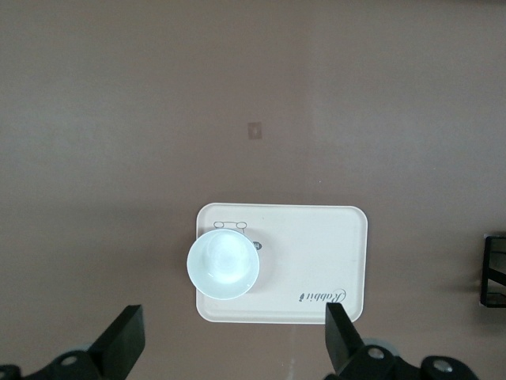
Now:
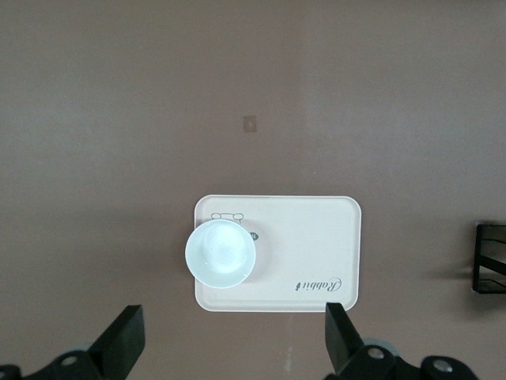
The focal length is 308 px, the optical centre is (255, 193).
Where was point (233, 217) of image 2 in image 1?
[236, 225]
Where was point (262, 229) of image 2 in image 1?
[266, 238]
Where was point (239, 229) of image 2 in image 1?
[242, 239]
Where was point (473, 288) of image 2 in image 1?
[481, 301]
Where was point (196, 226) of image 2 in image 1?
[198, 235]
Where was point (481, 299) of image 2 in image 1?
[489, 313]
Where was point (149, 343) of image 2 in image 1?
[148, 353]
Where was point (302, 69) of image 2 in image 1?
[309, 75]
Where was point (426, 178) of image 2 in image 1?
[434, 188]
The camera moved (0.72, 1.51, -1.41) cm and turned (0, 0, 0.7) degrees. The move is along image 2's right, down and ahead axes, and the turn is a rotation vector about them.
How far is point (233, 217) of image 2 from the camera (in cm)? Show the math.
Same point in image 1: (236, 225)
Lens distortion: small
With the camera's turn undone = (236, 225) rotated by (0, 0, -0.7) degrees = (236, 225)
Shift in y = 225 − 217 = 8 px, too small to triangulate
Depth by eye ≈ 57.0 cm
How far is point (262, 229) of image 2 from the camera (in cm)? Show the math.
Same point in image 1: (266, 238)
Lens distortion: small
With the camera's turn undone = (266, 238) rotated by (0, 0, -0.7) degrees = (267, 238)
Shift in y = 238 − 229 = 9 px, too small to triangulate
Depth by eye ≈ 57.2 cm
